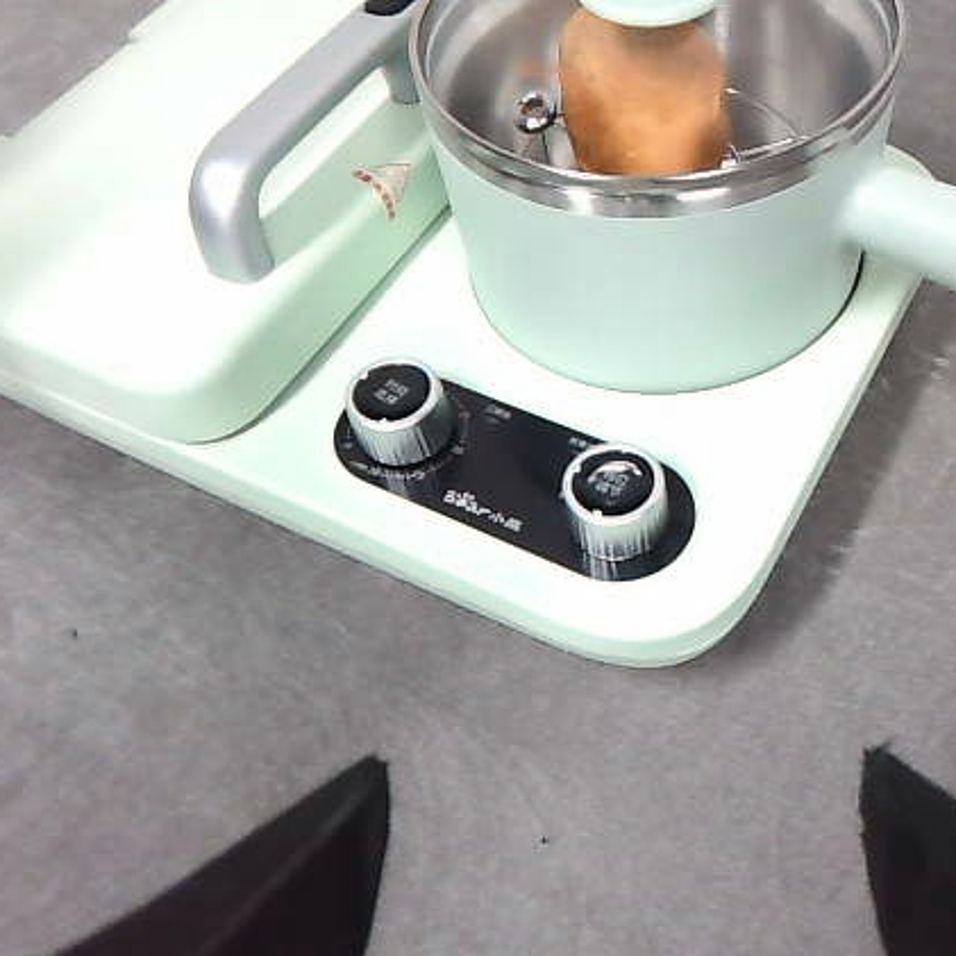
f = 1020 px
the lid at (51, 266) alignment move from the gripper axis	left by 20.7 cm and up by 3.0 cm
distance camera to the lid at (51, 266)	37.2 cm
